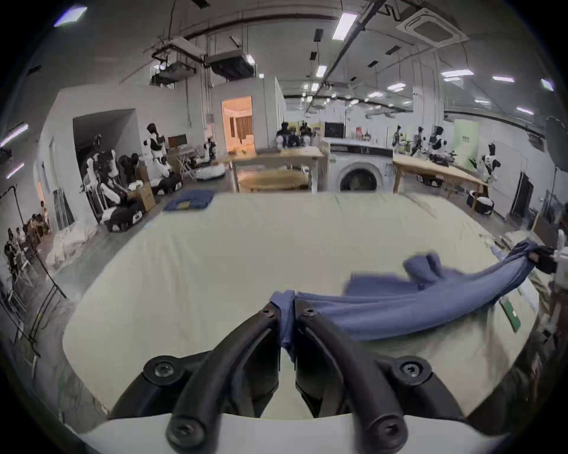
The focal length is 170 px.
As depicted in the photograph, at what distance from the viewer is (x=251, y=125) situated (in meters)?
5.389

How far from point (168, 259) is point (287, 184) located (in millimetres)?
1278

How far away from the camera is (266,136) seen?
547.8cm

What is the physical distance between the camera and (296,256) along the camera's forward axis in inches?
19.47

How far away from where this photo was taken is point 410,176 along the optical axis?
145.70 inches

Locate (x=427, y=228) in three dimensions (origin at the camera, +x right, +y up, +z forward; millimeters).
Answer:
(652, -2, 591)

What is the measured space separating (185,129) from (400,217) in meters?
6.400

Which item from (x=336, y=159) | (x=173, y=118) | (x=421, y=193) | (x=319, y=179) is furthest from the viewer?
(x=173, y=118)

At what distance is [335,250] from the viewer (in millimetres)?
513

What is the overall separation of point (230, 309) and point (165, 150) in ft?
12.759

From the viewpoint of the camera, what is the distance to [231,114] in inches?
203.91

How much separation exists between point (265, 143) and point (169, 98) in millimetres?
3791

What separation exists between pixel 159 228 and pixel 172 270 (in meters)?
0.335

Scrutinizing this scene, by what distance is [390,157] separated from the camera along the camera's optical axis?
1.176 metres

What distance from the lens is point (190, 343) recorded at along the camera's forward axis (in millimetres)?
256

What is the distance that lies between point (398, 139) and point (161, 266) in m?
7.225

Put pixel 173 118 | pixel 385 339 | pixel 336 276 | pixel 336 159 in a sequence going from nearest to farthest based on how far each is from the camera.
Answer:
pixel 385 339 < pixel 336 276 < pixel 336 159 < pixel 173 118

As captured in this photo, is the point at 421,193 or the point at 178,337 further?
the point at 421,193

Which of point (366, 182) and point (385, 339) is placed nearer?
point (385, 339)

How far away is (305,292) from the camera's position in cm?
38.0

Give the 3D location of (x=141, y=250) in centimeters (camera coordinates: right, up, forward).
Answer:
(-56.3, -9.0, 50.7)

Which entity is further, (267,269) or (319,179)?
(319,179)

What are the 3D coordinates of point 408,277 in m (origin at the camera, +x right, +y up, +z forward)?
(0.357, -0.145, 0.384)
